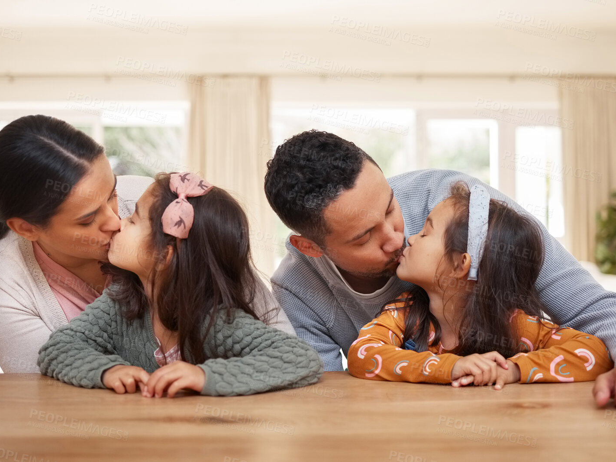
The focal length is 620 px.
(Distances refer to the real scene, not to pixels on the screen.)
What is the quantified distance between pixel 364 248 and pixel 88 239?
2.02ft

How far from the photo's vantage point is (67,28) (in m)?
6.11

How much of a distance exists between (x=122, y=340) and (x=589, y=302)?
978 millimetres

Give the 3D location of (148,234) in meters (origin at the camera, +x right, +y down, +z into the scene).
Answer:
(-0.33, 0.01, 1.28)

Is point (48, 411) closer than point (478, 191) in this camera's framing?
Yes

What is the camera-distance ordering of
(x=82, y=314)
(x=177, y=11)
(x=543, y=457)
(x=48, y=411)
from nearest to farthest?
(x=543, y=457), (x=48, y=411), (x=82, y=314), (x=177, y=11)

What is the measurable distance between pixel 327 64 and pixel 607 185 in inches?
125

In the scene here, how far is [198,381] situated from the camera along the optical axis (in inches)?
40.6

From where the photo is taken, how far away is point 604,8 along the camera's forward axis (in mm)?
5618

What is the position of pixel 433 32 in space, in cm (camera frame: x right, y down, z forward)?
(128, -202, 627)

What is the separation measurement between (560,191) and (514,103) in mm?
1053

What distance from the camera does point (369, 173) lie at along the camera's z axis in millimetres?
1361

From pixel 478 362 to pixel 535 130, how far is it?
595cm

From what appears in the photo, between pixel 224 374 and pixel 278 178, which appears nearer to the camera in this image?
pixel 224 374

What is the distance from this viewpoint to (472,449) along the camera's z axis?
2.47 feet

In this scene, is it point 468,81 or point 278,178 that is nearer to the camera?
point 278,178

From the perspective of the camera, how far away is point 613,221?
19.3ft

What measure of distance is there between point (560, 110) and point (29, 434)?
255 inches

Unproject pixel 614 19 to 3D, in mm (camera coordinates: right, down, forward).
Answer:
(2947, -2035, 5895)

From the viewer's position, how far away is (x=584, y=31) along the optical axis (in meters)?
6.24

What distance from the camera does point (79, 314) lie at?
4.48 ft

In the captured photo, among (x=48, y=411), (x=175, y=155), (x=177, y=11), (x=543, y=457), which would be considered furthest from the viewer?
(x=175, y=155)

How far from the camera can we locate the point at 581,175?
20.9 ft
